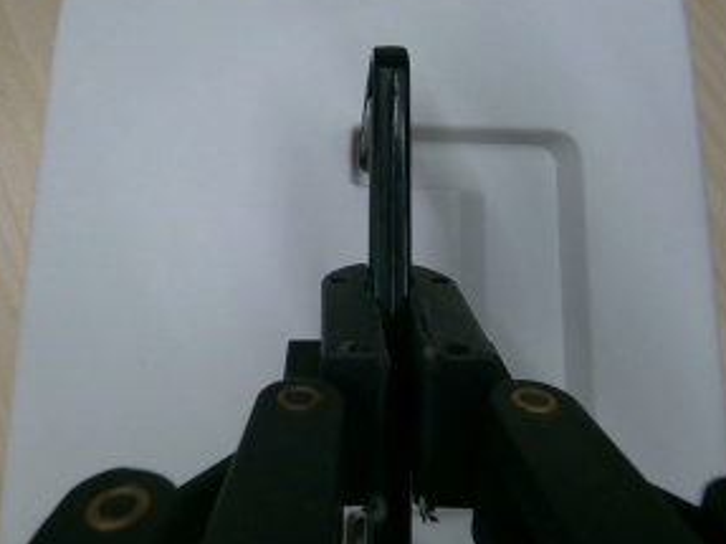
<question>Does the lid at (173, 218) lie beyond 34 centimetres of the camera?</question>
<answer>no</answer>
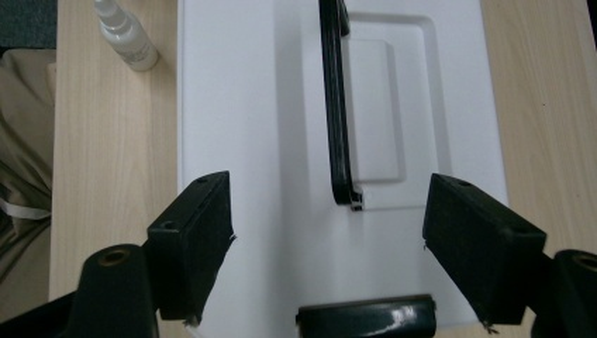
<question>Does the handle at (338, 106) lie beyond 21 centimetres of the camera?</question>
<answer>no</answer>
